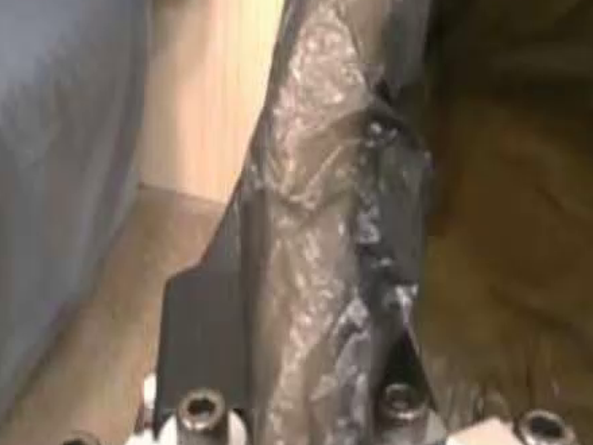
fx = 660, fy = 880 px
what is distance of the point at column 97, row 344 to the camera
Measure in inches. 30.3 in
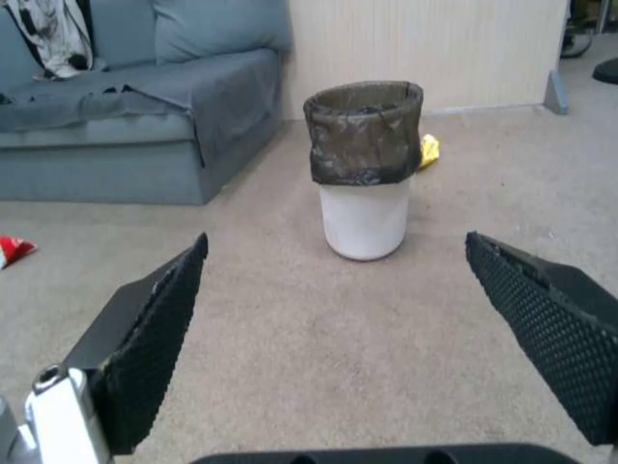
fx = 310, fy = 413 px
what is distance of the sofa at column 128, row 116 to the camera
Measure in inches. 36.4 in
